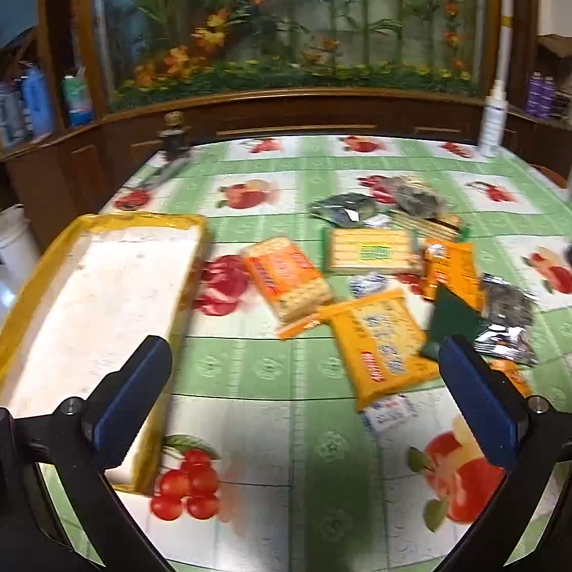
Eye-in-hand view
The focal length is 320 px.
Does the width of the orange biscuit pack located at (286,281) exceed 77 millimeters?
No.

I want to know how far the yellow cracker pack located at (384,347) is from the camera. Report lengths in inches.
Close to 9.0 inches.

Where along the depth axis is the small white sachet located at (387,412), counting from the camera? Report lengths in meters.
The depth is 0.192 meters.

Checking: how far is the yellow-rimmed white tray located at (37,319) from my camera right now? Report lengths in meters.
Maybe 0.243 meters.

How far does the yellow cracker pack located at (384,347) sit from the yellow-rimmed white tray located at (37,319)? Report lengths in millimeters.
approx 348 millimeters

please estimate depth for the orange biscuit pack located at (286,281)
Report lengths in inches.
I'd estimate 11.3 inches.

